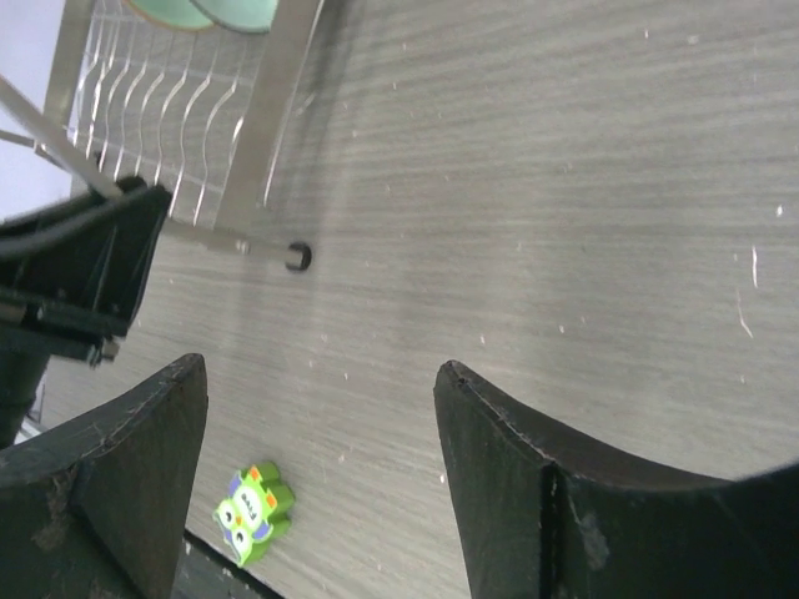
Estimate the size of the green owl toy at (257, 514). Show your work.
Actual size ≈ 5.5 cm
Endpoints: (236, 474), (270, 539)
Apparent size = √((270 - 236)² + (539 - 474)²) = 73 px
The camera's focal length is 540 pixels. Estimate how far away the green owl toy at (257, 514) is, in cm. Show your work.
Distance from the camera = focal length × actual size / apparent size = 540 × 5.5 / 73 = 40.7 cm
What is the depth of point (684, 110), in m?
0.250
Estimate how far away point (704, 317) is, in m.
0.239
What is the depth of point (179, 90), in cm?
54.4
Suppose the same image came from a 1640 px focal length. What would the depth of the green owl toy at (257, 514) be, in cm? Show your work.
Distance from the camera = focal length × actual size / apparent size = 1640 × 5.5 / 73 = 123.6 cm
